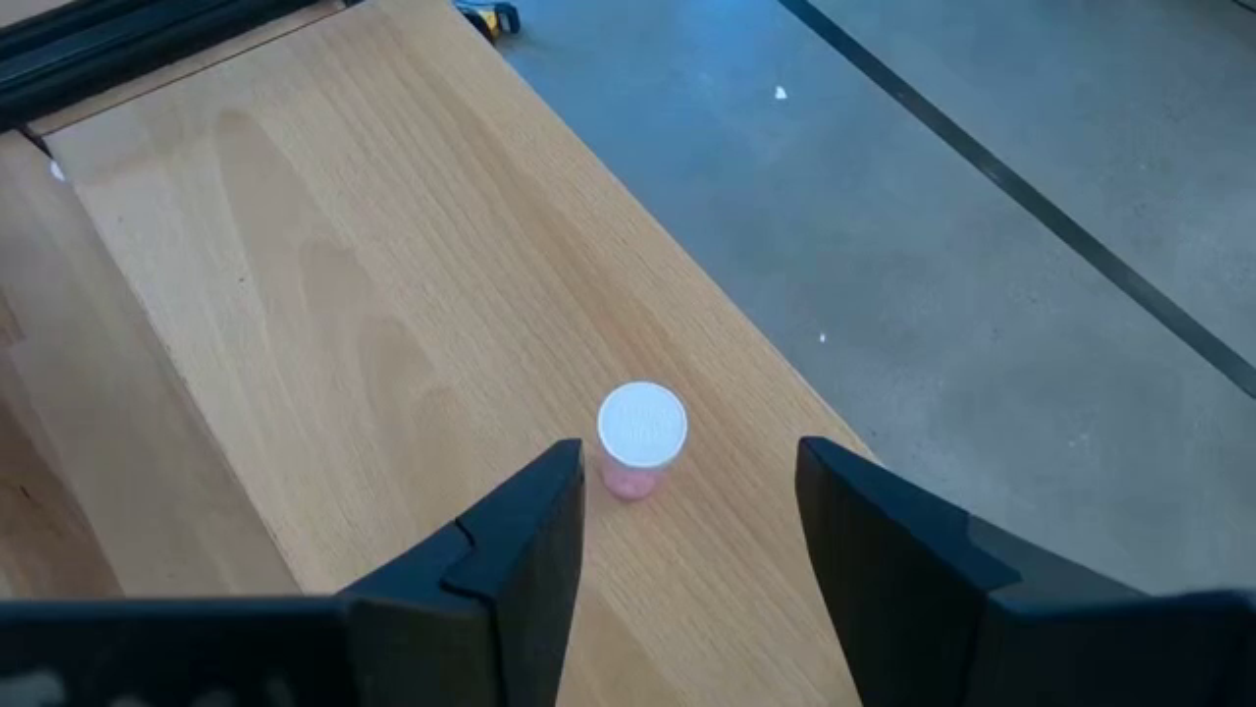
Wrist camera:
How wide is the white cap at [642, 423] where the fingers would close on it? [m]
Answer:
Approximately 0.025 m.
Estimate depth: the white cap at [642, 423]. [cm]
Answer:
Approximately 18.5 cm.
